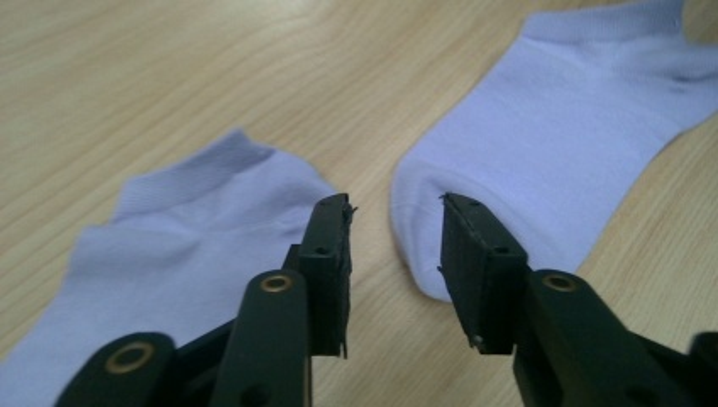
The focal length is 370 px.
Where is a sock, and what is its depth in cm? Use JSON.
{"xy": [600, 85], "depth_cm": 18.0}
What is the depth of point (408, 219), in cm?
15.0
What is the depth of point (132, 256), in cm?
14.4
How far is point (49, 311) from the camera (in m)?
0.144
